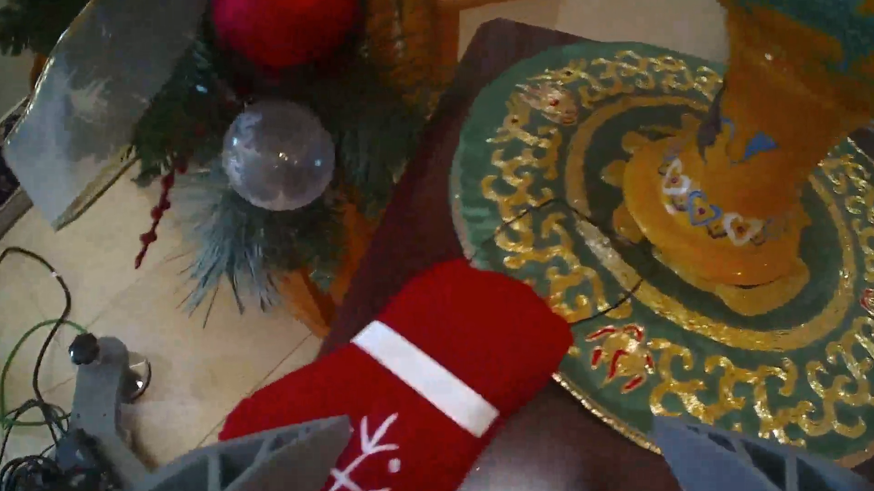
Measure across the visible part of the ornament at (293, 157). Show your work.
Real size ~ 7.5 cm
Edges: (224, 146), (334, 164)
Apparent size = sqrt((334 - 224)**2 + (164 - 146)**2) = 111 px
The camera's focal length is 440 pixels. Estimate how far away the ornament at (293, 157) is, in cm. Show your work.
Depth = focal length * real size / apparent size = 440 * 7.5 / 111 = 29.7 cm
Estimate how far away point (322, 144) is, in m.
0.311
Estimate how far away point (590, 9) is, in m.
0.691
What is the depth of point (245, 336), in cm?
86.5
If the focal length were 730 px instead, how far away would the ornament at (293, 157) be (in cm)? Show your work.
Depth = focal length * real size / apparent size = 730 * 7.5 / 111 = 49.3 cm
